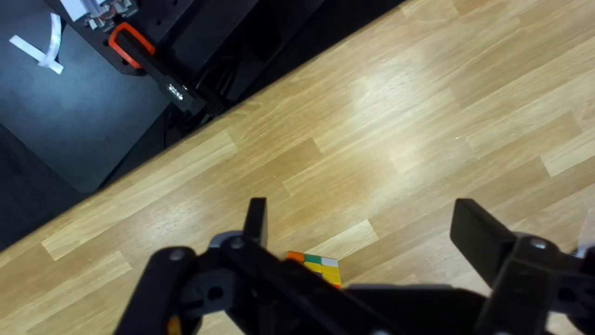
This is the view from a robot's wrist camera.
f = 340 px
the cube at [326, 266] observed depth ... 0.37 m
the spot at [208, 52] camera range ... 0.34 m
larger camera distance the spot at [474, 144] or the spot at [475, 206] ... The spot at [474, 144]
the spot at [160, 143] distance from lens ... 0.37 m
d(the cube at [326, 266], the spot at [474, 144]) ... 0.20 m
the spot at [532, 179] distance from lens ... 0.36 m
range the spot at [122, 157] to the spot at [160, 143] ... 0.04 m
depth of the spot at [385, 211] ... 0.37 m
